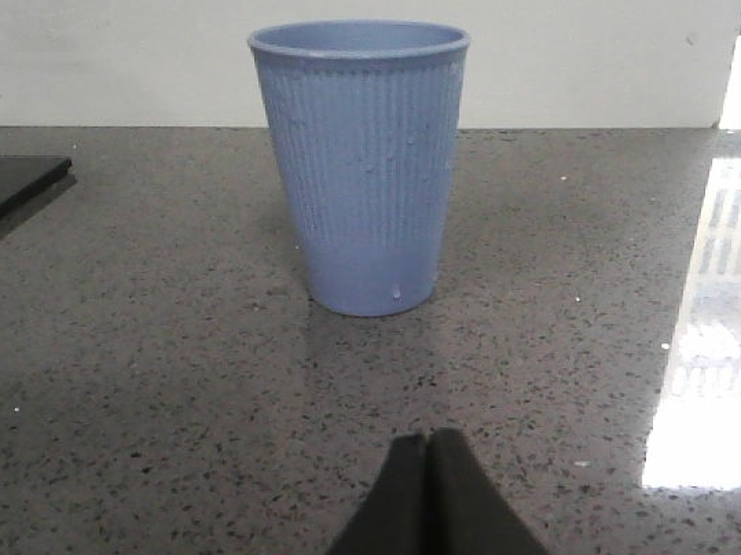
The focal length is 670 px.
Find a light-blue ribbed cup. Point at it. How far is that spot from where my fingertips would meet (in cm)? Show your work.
Where the fingertips would meet: at (435, 482), depth ≈ 11.7 cm
Light-blue ribbed cup: at (360, 164), depth ≈ 23.9 cm
Forward = object depth - fingertip depth = 23.9 - 11.7 = 12.2 cm
Right of the fingertips ≈ -2.6 cm
Down from the fingertips ≈ -8.0 cm
Total distance = sqrt(forward^2 + right^2 + down^2) = sqrt(12.2^2 + (-2.6)^2 + (-8.0)^2) = 14.8 cm
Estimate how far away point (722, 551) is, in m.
0.178
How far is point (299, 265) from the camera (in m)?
0.324
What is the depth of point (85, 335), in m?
0.268
